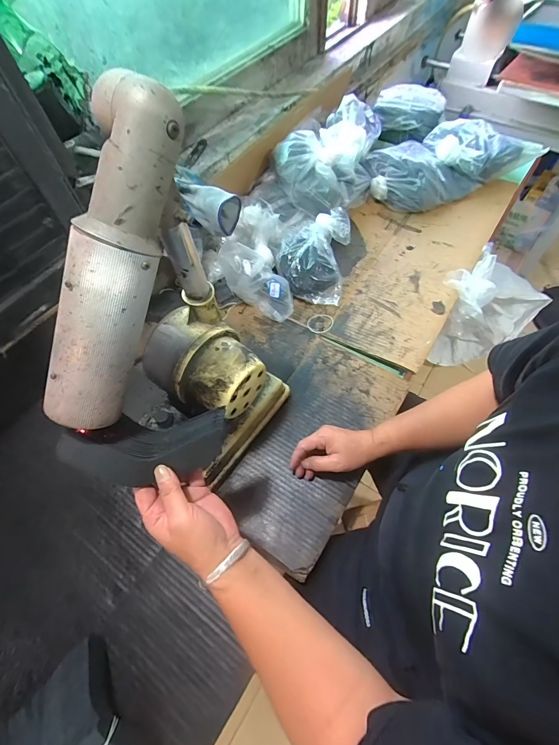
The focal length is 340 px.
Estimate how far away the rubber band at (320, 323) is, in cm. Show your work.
Edge pixels: (306, 324), (333, 323)
True span ≈ 5.7 cm
Apparent span = √((333 − 306)² + (324 − 323)²) = 27 px
Distance from the camera = focal length × true span / apparent span = 340 × 5.7 / 27 = 71.8 cm
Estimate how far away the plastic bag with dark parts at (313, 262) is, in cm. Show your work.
Edge pixels: (335, 208), (335, 305)
True span ≈ 21.0 cm
Apparent span = 305 − 208 = 97 px
Distance from the camera = focal length × true span / apparent span = 340 × 21.0 / 97 = 73.6 cm
